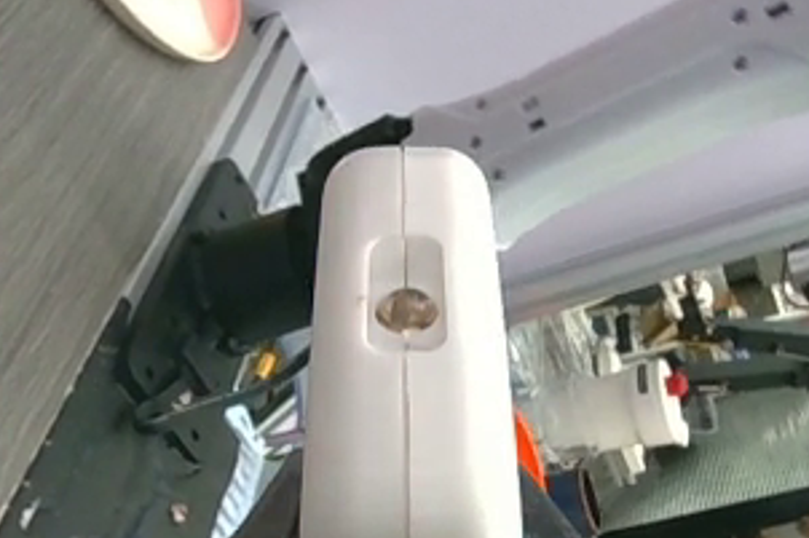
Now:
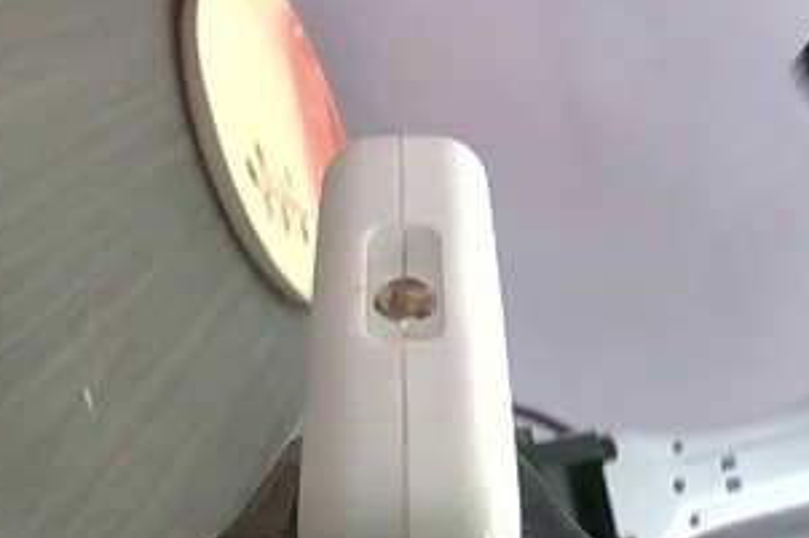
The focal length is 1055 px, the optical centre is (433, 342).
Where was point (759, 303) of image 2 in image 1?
[648, 10]
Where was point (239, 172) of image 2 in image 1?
out of view
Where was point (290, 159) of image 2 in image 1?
out of view
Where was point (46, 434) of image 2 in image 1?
out of view
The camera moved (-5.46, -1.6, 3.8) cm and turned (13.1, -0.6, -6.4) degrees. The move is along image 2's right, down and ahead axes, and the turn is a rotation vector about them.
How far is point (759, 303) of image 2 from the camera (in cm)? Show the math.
Match in image 1: (648, 10)
Lens distortion: small
Without the rotation = (648, 10) rotated by (-13.1, 0.6, 6.4) degrees = (672, 286)
Parallax in x = 672 - 759 = -87 px
Pixels from centre = 672 - 433 = 239 px
Depth = (focal length * move right - pixels from centre * move ahead) / parallax = (1055 * (-5.46) - 239 * 3.8) / (-87) = (-5760.3 - 908.2) / (-87) = -6668.5 / (-87) = 76.6 cm
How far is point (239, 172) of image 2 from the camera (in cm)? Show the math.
Match in image 1: out of view, so can't triangulate
Depth by eye ~ 52.7 cm
